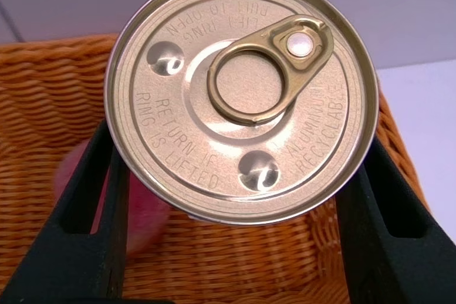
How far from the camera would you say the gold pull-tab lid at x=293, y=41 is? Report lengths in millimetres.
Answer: 96 mm
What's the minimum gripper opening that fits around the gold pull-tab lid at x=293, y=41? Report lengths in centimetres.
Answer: 1.9 cm
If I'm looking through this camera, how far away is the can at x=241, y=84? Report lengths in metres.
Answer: 0.094 m
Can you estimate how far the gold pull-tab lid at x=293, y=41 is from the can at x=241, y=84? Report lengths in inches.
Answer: 0.7 in
